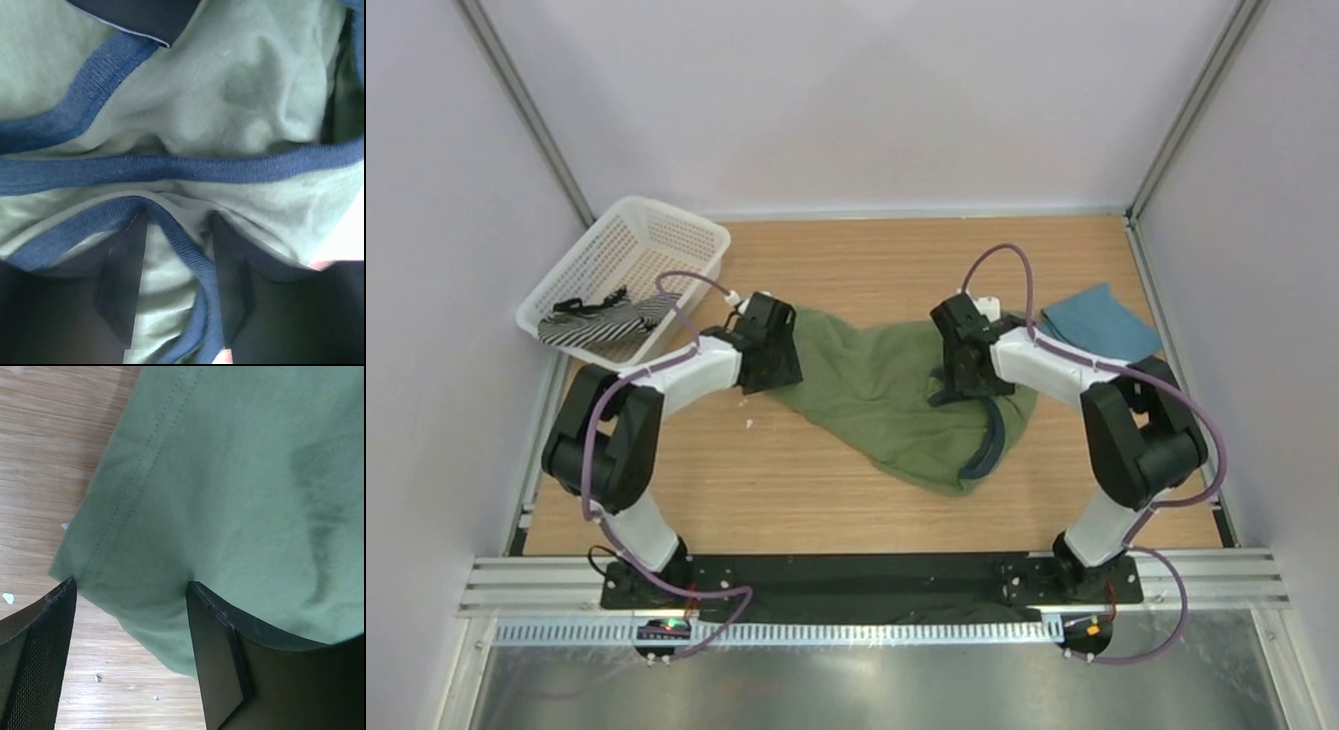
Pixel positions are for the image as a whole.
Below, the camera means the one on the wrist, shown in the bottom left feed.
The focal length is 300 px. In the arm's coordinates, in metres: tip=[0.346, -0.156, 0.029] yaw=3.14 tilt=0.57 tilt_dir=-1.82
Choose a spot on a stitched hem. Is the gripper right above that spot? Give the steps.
Stitched hem: pixel (125, 511)
Where the gripper would land: (132, 582)
Offset right in the image ≈ -0.003 m
Offset up in the image ≈ 0.036 m
Image right, in the arm's axes = (cos(yaw), sin(yaw)) = (cos(3.14), sin(3.14)) = (-1.000, 0.002)
Image up, in the arm's axes = (-sin(yaw), cos(yaw)) = (-0.002, -1.000)
Move = offset right * image right + offset up * image up = -0.003 * (-1.000, 0.002) + 0.036 * (-0.002, -1.000) = (0.003, -0.036) m
Goal = tip + move = (0.346, -0.156) + (0.003, -0.036) = (0.349, -0.192) m
Length of the move = sqrt(0.003^2 + (-0.036)^2) = 0.036 m
Lined up (within 0.02 m)? 0.036 >= 0.02, so no
